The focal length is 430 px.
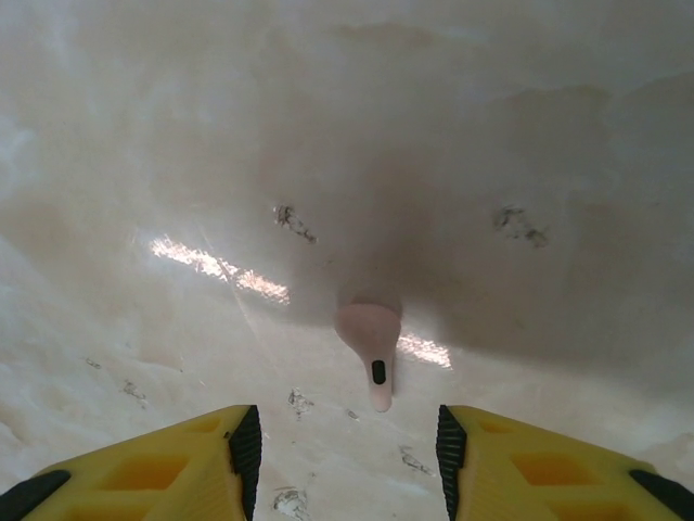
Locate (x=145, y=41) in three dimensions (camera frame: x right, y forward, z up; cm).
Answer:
(-4.7, 9.9, 5.2)

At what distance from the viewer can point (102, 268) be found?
0.122m

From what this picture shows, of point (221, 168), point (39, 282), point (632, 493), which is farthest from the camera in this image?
point (39, 282)

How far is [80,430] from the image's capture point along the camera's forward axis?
147mm

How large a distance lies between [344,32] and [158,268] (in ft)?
0.256

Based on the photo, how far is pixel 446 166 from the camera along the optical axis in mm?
96

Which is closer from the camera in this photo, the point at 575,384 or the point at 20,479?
the point at 575,384

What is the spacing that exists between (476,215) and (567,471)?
5.4 centimetres

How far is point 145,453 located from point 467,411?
5.9cm

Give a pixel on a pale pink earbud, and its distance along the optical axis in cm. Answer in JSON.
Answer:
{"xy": [370, 344], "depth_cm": 10.4}

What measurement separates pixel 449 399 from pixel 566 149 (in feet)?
0.228

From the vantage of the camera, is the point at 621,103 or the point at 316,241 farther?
the point at 316,241

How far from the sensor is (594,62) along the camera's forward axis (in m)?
0.084

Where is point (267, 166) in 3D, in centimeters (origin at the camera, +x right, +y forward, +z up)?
(-1.9, 10.4, 2.4)

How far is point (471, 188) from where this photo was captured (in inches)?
3.80

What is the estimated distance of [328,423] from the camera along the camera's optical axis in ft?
0.414

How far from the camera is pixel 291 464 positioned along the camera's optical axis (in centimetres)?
13.4

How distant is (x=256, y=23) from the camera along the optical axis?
93mm
